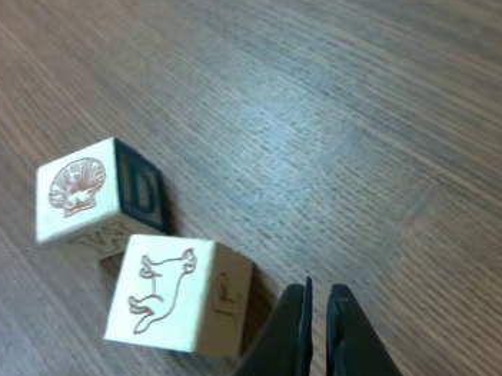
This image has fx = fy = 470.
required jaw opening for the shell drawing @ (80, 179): 2.0 centimetres
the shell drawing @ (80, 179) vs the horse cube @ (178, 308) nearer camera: the horse cube
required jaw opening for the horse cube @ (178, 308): 3.9 centimetres
